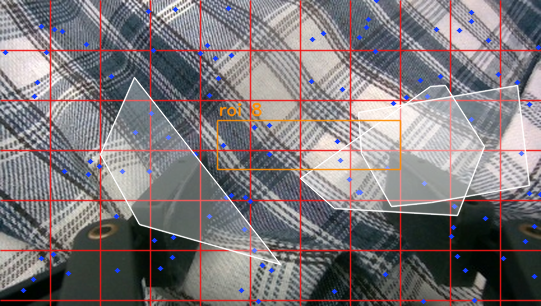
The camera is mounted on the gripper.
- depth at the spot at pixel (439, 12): 7.0 inches.
